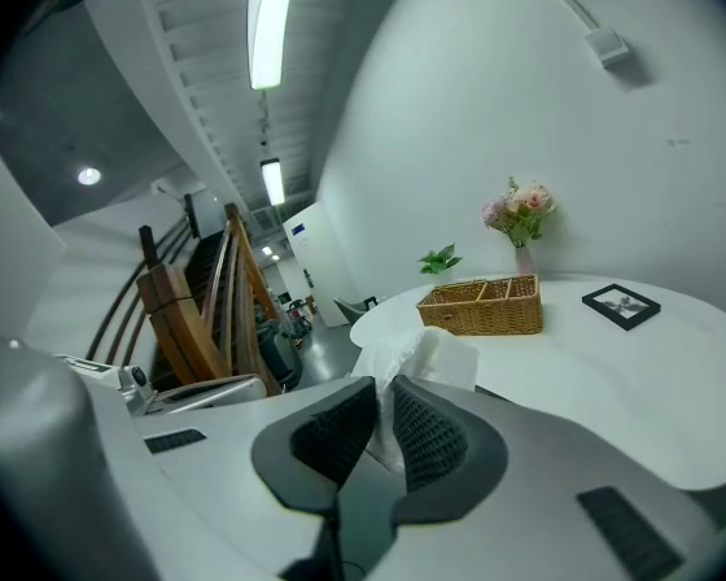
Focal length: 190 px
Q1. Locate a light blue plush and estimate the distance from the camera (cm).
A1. I can't answer that: there isn't a light blue plush in the photo.

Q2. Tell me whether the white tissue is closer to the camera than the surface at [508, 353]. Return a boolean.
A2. true

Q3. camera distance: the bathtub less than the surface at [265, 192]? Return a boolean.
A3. I can't see the bathtub here.

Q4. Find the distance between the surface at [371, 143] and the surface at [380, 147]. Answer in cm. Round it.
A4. I'd say 12cm.

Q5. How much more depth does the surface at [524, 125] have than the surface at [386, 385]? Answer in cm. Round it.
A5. Depth difference is 26cm.

